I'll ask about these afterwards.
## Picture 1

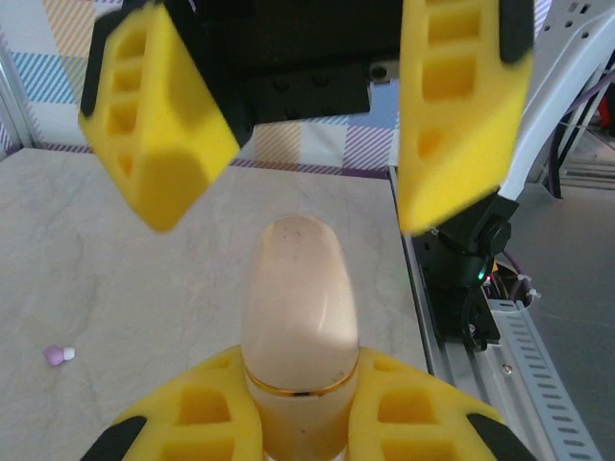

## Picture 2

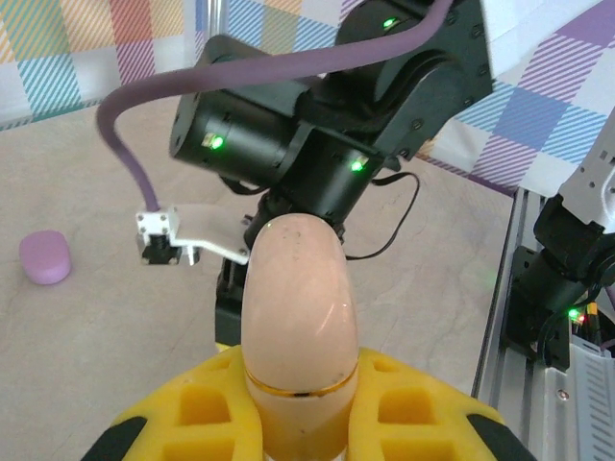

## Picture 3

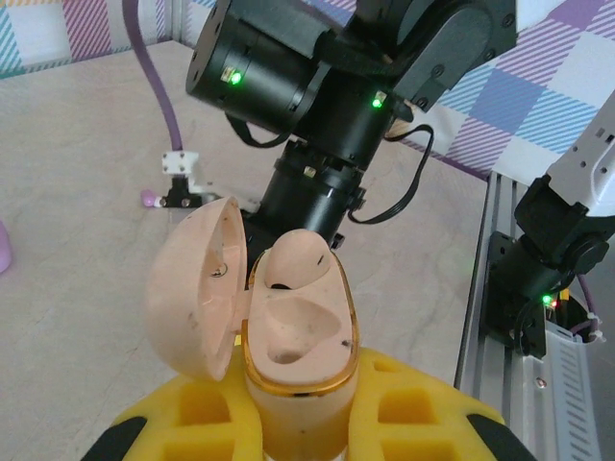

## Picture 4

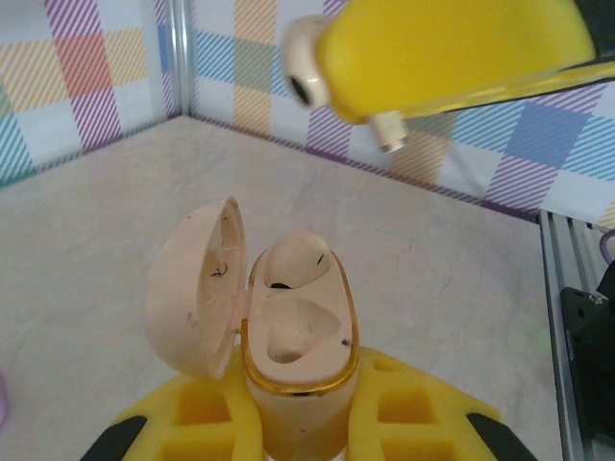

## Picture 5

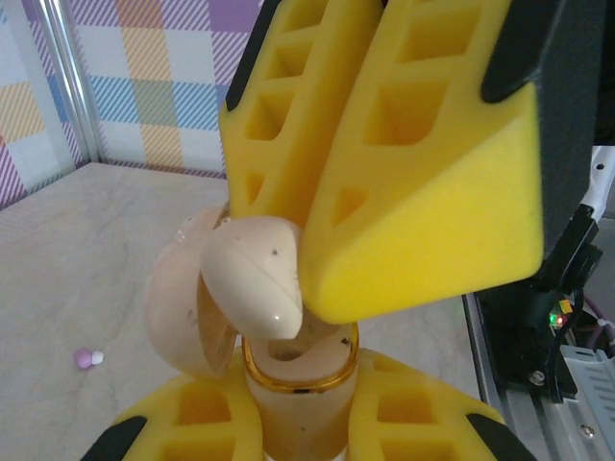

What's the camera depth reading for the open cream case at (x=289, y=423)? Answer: By my estimate, the open cream case at (x=289, y=423) is 0.065 m from the camera.
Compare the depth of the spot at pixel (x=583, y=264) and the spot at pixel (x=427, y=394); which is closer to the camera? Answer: Of the spot at pixel (x=583, y=264) and the spot at pixel (x=427, y=394), the camera is closer to the spot at pixel (x=427, y=394).
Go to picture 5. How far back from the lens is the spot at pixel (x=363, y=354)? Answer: The camera's distance to the spot at pixel (x=363, y=354) comes out to 0.079 m.
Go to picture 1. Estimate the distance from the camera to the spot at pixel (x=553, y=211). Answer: The depth of the spot at pixel (x=553, y=211) is 0.634 m.
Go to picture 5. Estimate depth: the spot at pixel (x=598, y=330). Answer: From the lens, the spot at pixel (x=598, y=330) is about 0.413 m away.
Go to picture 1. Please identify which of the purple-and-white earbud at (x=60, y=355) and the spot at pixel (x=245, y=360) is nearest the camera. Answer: Weighing the purple-and-white earbud at (x=60, y=355) against the spot at pixel (x=245, y=360) for camera distance, the nearer is the spot at pixel (x=245, y=360).
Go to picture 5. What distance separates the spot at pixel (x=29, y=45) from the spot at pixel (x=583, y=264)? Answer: The spot at pixel (x=583, y=264) lies at a distance from the spot at pixel (x=29, y=45) of about 0.875 m.
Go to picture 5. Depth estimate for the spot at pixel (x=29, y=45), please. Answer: By my estimate, the spot at pixel (x=29, y=45) is 0.657 m from the camera.
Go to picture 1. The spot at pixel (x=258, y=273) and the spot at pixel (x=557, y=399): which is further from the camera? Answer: Of the pair the spot at pixel (x=258, y=273) and the spot at pixel (x=557, y=399), the one farther out is the spot at pixel (x=557, y=399).
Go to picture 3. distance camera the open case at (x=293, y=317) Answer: The depth of the open case at (x=293, y=317) is 0.075 m.
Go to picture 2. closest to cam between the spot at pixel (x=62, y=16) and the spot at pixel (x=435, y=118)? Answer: Looking at the spot at pixel (x=62, y=16) and the spot at pixel (x=435, y=118), what sits nearer the lens is the spot at pixel (x=435, y=118).
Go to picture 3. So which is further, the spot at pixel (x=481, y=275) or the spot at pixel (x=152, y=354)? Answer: From the camera's viewpoint, the farther of the spot at pixel (x=481, y=275) and the spot at pixel (x=152, y=354) is the spot at pixel (x=481, y=275).
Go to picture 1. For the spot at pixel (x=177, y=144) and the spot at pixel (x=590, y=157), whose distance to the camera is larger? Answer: Checking the spot at pixel (x=177, y=144) against the spot at pixel (x=590, y=157), the farther from the camera turns out to be the spot at pixel (x=590, y=157).
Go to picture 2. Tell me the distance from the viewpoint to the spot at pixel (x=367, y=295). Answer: The spot at pixel (x=367, y=295) has a depth from the camera of 0.433 m.
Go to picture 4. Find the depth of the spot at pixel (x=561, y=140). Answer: Measured from the camera, the spot at pixel (x=561, y=140) is 0.578 m away.
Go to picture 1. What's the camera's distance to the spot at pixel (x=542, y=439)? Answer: The camera sees the spot at pixel (x=542, y=439) at a depth of 0.334 m.
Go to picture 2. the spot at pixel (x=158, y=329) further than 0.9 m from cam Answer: no
